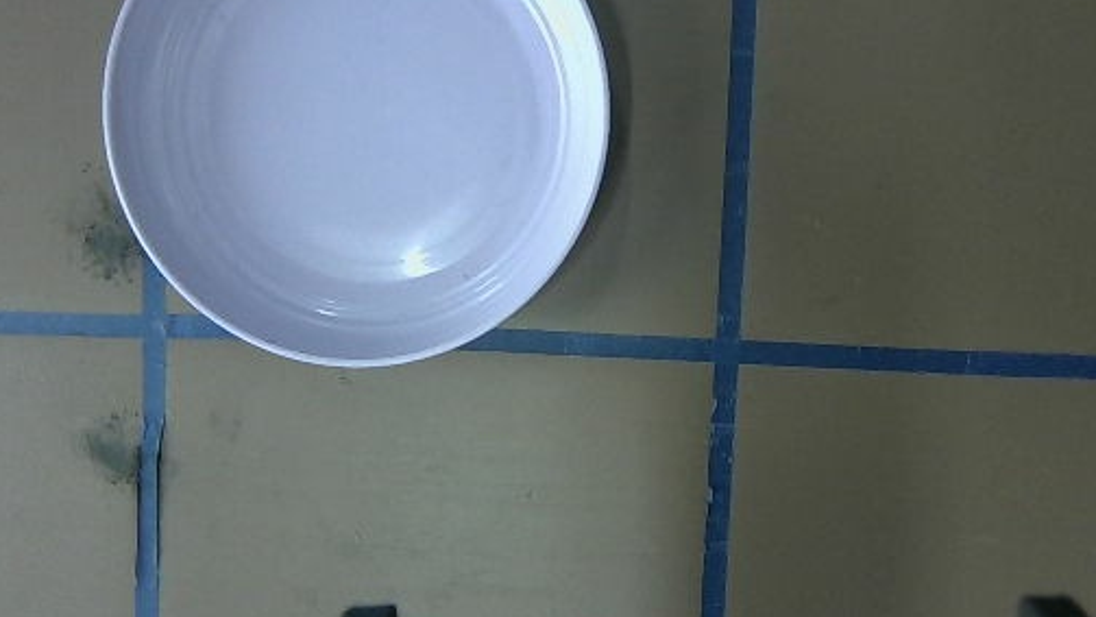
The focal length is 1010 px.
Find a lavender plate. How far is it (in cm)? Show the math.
Location: (358, 107)
Opposite edges: (103, 109), (609, 109)
Apparent size = 609 − 103 = 506 px
Physical size ≈ 20.0 cm
Depth = focal length × physical size / apparent size = 1010 × 20.0 / 506 = 39.9 cm
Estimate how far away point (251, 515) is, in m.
0.428
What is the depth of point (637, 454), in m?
0.420
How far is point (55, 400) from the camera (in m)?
0.429
